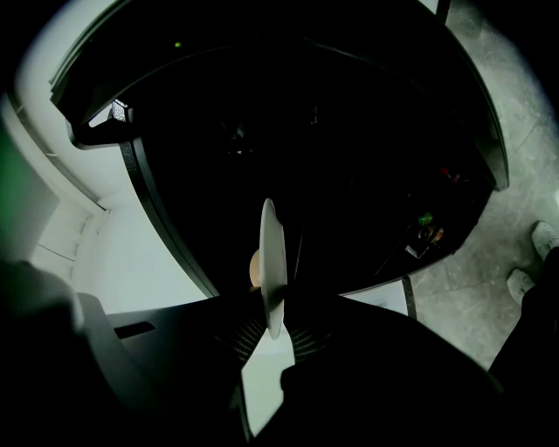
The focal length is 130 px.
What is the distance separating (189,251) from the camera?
14.4 cm

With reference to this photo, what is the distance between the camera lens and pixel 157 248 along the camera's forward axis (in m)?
0.688

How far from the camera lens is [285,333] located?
0.525 m

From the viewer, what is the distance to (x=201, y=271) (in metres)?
0.169

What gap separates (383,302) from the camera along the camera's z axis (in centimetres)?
60.1

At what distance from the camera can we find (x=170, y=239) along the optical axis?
0.418 ft

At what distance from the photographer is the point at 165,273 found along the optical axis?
0.626 meters

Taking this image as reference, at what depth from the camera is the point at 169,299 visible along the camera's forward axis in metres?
0.564
